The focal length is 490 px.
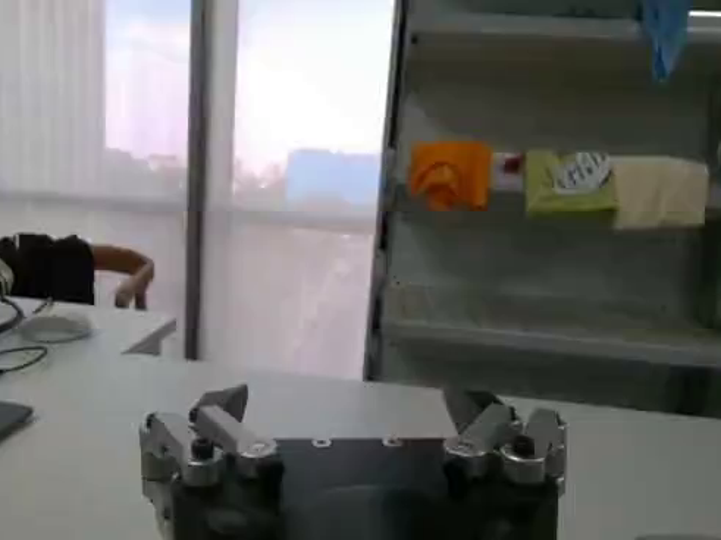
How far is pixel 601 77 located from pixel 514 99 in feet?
0.758

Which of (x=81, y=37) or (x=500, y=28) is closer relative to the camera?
(x=500, y=28)

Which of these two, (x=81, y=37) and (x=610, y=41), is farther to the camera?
(x=81, y=37)

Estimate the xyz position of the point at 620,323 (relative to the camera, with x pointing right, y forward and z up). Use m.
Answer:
(0.675, 1.322, -0.141)

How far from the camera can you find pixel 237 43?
1694mm

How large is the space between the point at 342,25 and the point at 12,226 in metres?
1.525

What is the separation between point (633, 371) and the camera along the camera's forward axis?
59.67 inches

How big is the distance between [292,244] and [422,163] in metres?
0.772

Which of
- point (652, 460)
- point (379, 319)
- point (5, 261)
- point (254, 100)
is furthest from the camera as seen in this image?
point (254, 100)

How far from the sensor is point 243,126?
173.3cm

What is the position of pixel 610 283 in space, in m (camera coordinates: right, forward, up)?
(0.745, 1.519, -0.042)

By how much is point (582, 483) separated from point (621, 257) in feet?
3.984

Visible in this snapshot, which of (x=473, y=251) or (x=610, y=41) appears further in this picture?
(x=473, y=251)

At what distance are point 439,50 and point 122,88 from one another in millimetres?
1200

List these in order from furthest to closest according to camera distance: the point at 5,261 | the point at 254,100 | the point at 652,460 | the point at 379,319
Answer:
the point at 254,100 > the point at 5,261 > the point at 379,319 > the point at 652,460

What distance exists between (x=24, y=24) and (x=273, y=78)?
101.2cm

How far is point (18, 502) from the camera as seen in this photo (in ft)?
1.124

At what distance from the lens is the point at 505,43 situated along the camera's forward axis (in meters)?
1.196

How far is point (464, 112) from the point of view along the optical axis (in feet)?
4.913

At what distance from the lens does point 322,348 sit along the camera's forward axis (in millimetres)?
1820

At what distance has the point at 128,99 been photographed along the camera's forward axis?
1.757 m

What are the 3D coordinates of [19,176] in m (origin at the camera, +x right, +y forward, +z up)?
(-1.369, 1.826, 0.376)

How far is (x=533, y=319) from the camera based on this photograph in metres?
1.299
